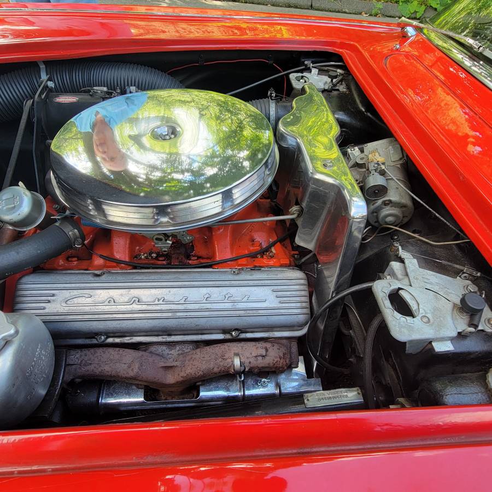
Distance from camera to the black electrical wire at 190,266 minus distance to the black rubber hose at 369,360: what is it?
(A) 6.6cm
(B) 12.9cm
(B)
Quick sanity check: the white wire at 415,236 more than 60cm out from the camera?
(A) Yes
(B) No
(A)
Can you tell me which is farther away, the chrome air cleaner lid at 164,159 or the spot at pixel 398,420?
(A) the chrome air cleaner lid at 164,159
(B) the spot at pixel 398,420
(A)
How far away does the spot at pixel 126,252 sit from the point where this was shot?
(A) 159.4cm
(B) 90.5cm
(B)
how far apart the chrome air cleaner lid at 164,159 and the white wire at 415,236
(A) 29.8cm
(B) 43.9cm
(B)
